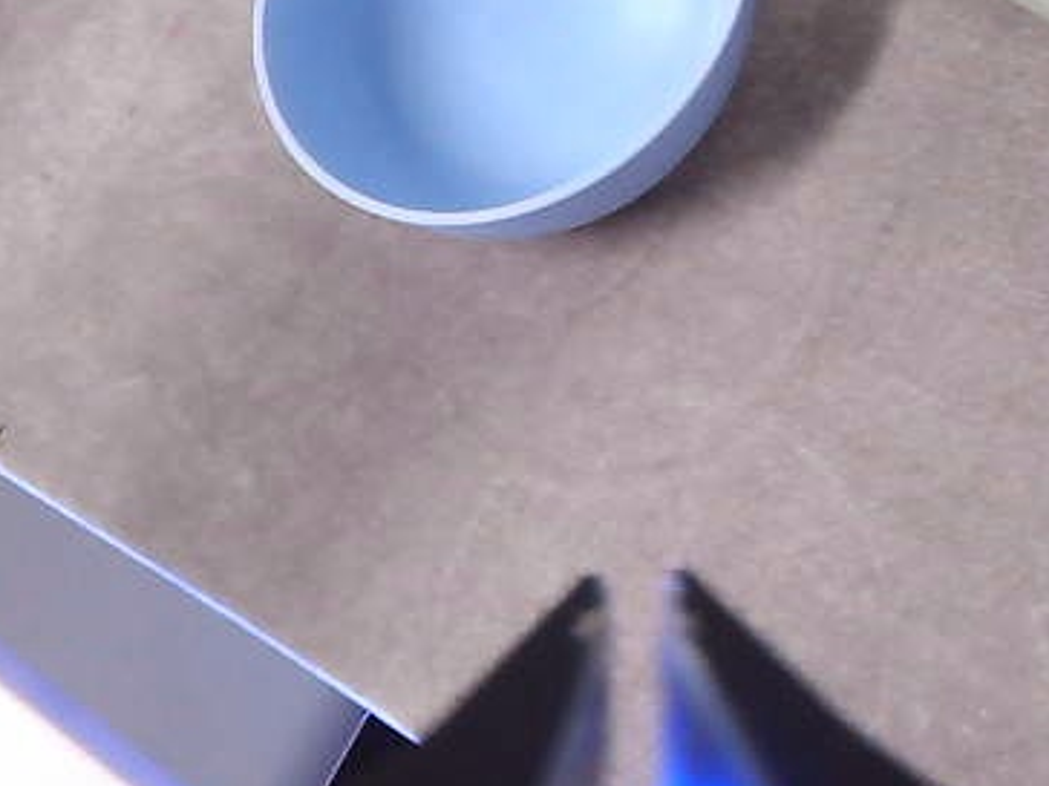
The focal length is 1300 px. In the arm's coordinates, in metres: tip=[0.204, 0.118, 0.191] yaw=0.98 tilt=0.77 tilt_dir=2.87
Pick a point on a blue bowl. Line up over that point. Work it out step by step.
Blue bowl: at (505, 15)
Where the gripper would land: (862, 737)
Gap right in the picture ≈ -0.096 m
Gap up in the picture ≈ 0.208 m
Picture right, in the arm's axes = (cos(yaw), sin(yaw)) = (cos(0.98), sin(0.98)) = (0.557, 0.830)
Picture up, in the arm's axes = (-sin(yaw), cos(yaw)) = (-0.830, 0.557)
Move = gap right * picture right + gap up * picture up = -0.096 * (0.557, 0.830) + 0.208 * (-0.830, 0.557) = (-0.226, 0.036) m
Goal = tip + move = (0.204, 0.118) + (-0.226, 0.036) = (-0.022, 0.154) m
Length of the move = sqrt((-0.226)^2 + 0.036^2) = 0.229 m
Lined up already (within 0.02 m)? 0.229 >= 0.02, so no
